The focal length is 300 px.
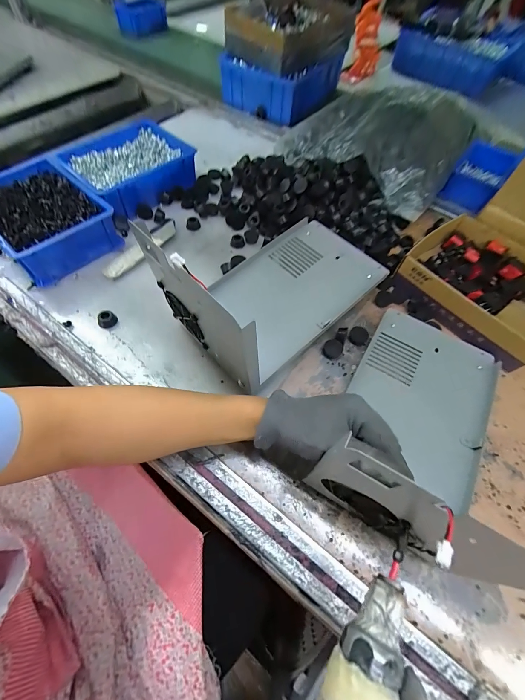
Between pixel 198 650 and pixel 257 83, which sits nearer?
pixel 198 650

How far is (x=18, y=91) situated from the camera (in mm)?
681

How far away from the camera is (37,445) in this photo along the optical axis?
247 millimetres

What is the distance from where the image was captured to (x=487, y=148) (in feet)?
2.03

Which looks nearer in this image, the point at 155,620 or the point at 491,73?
the point at 155,620

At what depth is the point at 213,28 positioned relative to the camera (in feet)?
4.24

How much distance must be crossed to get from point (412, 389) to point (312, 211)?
1.038 ft

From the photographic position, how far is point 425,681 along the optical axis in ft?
0.83

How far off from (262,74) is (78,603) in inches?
37.16

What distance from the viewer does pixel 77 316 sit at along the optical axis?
42.4cm

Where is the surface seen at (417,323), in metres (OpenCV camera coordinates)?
(0.219, -0.038, 0.431)

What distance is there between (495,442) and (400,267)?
255mm

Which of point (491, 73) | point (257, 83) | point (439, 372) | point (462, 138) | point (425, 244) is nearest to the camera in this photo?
point (439, 372)

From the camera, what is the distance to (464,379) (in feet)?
1.25

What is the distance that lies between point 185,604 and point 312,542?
0.16m

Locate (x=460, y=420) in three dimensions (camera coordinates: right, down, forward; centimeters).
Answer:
(22.9, 8.2, 35.3)

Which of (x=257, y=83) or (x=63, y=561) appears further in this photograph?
(x=257, y=83)

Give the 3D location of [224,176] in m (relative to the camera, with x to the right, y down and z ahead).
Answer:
(-0.073, -0.335, 0.589)

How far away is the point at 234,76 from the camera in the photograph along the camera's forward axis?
69.9 cm

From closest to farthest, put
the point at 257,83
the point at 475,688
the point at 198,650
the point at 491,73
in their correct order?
the point at 475,688, the point at 198,650, the point at 257,83, the point at 491,73

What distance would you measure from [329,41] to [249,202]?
0.46m

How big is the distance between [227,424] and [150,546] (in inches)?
9.50

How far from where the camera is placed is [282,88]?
0.67m
